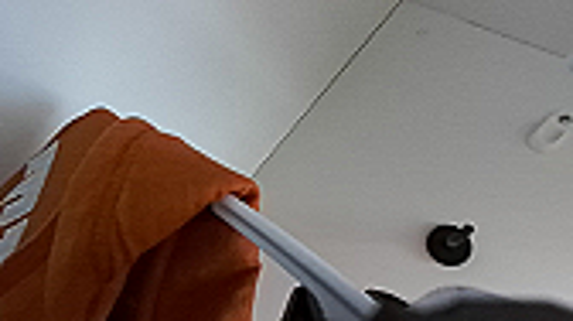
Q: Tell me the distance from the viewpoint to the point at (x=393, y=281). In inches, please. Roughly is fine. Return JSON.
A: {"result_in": 13}
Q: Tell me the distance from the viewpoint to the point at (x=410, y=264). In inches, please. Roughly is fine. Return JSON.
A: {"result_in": 13}
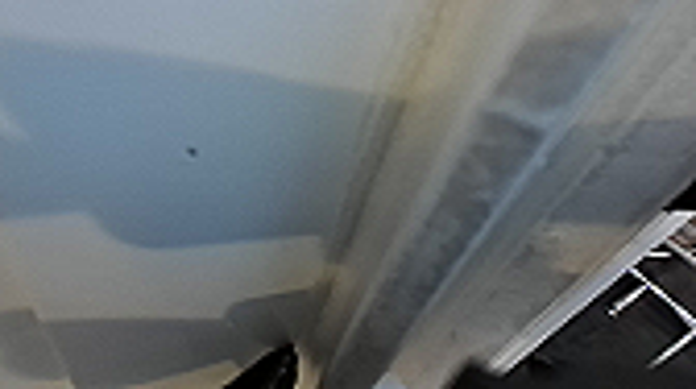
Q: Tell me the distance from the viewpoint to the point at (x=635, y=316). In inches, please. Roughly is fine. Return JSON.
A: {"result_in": 62}
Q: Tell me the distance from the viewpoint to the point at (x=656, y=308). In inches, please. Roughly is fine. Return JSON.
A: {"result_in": 64}
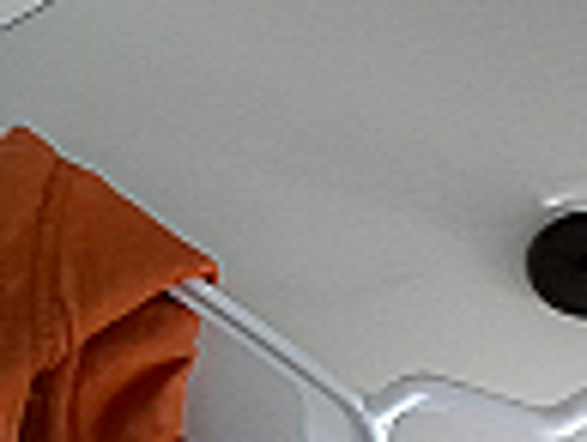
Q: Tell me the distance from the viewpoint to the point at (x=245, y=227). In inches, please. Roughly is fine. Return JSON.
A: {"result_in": 10}
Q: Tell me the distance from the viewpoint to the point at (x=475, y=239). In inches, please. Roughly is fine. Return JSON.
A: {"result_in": 9}
